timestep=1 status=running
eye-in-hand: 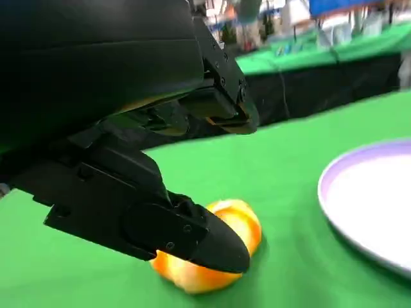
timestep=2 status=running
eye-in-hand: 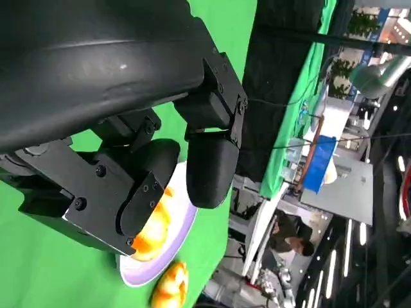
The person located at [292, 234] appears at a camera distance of 2.760 metres.
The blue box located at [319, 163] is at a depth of 1.040 metres.
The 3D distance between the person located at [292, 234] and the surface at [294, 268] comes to 2.822 metres.
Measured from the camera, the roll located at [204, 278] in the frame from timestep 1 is 0.192 metres away.
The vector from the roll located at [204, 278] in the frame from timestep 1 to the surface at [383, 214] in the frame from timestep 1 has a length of 0.173 metres.
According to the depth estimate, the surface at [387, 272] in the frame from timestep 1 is 0.185 metres from the camera.
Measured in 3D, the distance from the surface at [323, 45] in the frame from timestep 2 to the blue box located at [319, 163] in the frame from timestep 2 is 0.459 metres.
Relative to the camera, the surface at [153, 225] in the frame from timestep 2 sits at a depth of 0.306 metres.
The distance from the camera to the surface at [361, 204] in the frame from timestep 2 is 1.314 metres.
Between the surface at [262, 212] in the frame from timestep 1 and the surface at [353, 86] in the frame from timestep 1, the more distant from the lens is the surface at [353, 86] in the frame from timestep 1.
